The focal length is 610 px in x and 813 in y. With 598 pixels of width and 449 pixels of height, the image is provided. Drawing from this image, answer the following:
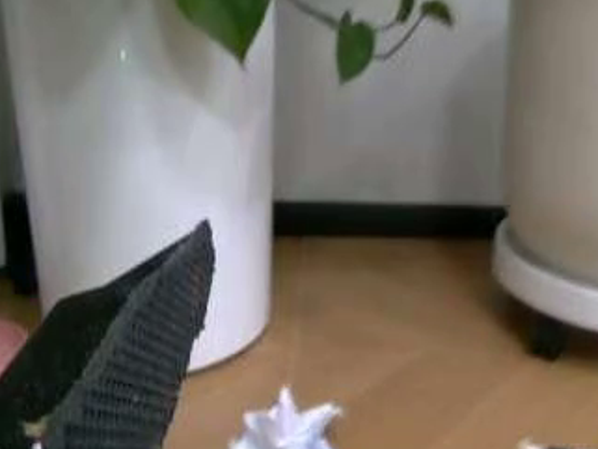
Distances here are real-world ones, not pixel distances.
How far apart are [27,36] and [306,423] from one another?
50.0 centimetres

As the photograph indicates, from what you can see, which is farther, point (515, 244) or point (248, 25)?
point (515, 244)

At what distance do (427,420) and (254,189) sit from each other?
0.356 meters

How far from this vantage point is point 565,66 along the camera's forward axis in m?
0.820

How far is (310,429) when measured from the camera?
722mm

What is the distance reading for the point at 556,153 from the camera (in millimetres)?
847

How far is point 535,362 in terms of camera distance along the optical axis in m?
0.894

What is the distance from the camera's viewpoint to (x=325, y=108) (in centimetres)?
132.2

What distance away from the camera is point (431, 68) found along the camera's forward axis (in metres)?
1.288

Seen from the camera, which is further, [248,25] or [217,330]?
[217,330]

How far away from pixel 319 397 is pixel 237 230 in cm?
21.7

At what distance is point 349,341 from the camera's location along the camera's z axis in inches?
37.99

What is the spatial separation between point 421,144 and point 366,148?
0.124m

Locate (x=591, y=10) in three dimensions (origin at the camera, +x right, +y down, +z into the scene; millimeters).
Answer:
(398, -221, 777)

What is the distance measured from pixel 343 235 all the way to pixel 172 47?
2.118ft

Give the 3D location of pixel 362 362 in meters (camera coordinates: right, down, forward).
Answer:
(0.097, 0.157, 0.913)

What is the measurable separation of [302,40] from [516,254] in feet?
1.919

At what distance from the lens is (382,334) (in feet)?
3.232

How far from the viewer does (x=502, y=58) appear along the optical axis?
127.2 centimetres

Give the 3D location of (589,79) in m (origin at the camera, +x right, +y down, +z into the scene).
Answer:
(0.403, -0.153, 0.792)
